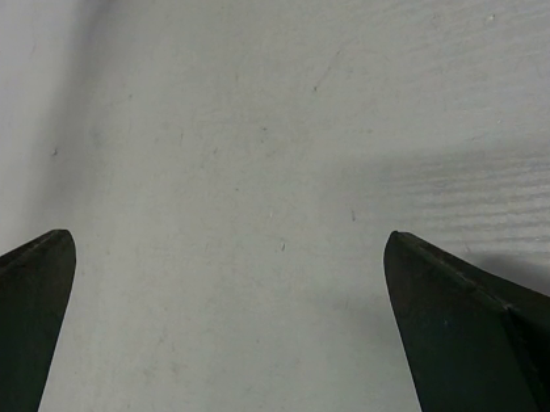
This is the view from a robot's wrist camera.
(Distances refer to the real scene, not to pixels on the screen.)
### I'd like to know the distance between the spot at 336,272 and the spot at 313,63. Reply in plain English.
Looks like 9.0 cm.

### In this image, which is closer: the spot at 51,120 or the spot at 336,272? Reply in plain English.
Closer: the spot at 336,272

### Which is farther away in this picture, the spot at 407,311 or the spot at 343,16? Reply in plain English.
The spot at 343,16 is more distant.

### Is the spot at 141,247 nearer to the point the photo was taken from than the spot at 313,63?
No.

### How far back from the lens is the spot at 171,394? Reply in plain English.
27.3 cm from the camera.

### Between the spot at 171,394 and the spot at 343,16, what's the distance? Reply in plain English.
roughly 20.5 cm

### Estimate, in the real 3D scene, the distance from the spot at 407,311 to the spot at 51,120. Reply in plain English.
Just about 42.1 cm.

